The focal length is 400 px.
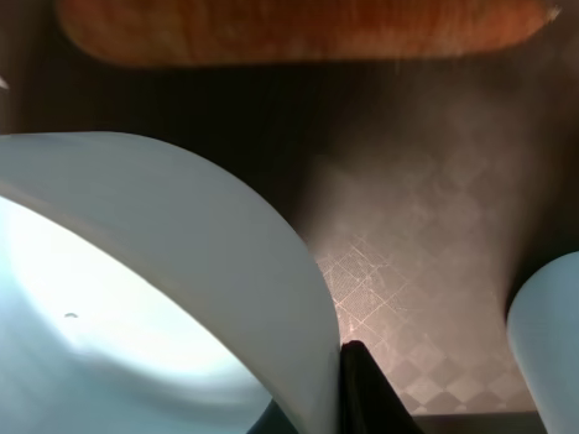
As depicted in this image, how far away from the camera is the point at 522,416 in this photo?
0.163 meters

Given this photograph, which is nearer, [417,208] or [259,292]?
[259,292]

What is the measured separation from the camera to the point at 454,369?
0.159 m

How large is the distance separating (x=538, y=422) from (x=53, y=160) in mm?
199

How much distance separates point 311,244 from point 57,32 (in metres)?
0.103

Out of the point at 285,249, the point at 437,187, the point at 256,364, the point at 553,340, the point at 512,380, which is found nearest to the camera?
the point at 256,364

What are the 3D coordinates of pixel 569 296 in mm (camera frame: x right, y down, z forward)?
(87, 25, 115)

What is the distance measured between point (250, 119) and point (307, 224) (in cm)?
4.1

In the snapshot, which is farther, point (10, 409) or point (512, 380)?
point (512, 380)

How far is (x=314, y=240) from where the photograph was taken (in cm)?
14.5

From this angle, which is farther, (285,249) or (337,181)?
(337,181)

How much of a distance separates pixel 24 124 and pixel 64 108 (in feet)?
0.050

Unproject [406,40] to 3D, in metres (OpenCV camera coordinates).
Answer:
(0.032, -0.048, 0.105)

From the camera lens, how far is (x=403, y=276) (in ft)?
0.480

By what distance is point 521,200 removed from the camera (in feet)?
0.435

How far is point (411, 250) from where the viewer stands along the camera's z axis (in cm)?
14.3

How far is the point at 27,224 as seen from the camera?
0.125 meters

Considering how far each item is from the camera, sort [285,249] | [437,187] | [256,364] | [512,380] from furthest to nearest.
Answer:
[512,380], [437,187], [285,249], [256,364]

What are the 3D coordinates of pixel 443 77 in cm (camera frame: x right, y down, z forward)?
(4.8, -4.4, 12.2)

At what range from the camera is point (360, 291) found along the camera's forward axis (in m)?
0.150

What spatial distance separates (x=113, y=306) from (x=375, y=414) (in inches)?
4.21

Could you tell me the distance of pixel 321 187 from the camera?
0.138 metres

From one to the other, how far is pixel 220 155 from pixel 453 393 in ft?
0.443
